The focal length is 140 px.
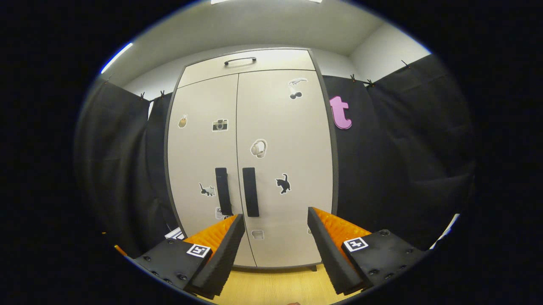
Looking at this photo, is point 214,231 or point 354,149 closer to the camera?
point 214,231

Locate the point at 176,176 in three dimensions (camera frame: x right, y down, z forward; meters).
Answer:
(-0.313, 0.078, 0.359)

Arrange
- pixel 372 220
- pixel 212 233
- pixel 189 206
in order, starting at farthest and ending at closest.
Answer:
pixel 372 220
pixel 189 206
pixel 212 233

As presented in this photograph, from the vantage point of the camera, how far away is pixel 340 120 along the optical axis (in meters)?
0.900

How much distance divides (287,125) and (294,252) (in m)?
0.481

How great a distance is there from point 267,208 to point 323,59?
1.869 meters

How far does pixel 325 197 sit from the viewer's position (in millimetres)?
356

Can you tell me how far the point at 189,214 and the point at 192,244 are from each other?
384 mm

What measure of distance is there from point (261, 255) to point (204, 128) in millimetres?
522

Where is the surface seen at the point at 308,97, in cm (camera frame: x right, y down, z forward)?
(10.9, -20.0, 36.3)

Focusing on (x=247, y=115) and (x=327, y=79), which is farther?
(x=327, y=79)

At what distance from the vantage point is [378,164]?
0.879 m

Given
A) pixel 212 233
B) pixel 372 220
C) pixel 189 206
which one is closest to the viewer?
pixel 212 233

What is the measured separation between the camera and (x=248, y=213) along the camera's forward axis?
32.8 cm

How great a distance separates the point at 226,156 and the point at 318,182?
27.2 cm

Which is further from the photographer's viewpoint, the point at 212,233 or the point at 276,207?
the point at 276,207

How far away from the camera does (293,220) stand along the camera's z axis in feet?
1.175

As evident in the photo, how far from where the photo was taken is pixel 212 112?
14.64 inches

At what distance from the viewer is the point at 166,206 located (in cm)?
71.2

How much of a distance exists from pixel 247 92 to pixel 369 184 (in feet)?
3.803

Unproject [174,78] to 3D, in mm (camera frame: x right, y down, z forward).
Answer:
(-1053, -941, 928)

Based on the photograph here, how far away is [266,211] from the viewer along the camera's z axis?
0.360 meters

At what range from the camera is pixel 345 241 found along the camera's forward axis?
6.8 cm
